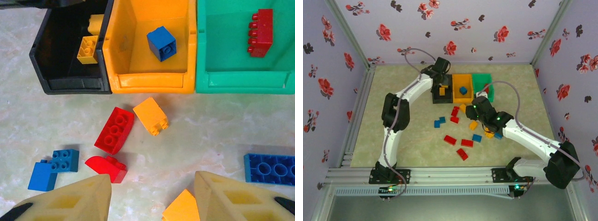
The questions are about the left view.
Q: Fingertips to the small yellow-orange plastic brick located at (182, 209), what's the distance? (Unit: cm)
A: 12.8cm
Q: Should you shift left or right to be lined up with the flat blue brick located at (269, 170)?
A: right
Q: From the fingertips, how far forward (along the gripper axis) is the flat blue brick located at (269, 170)? (Unit: cm)
A: 8.4cm
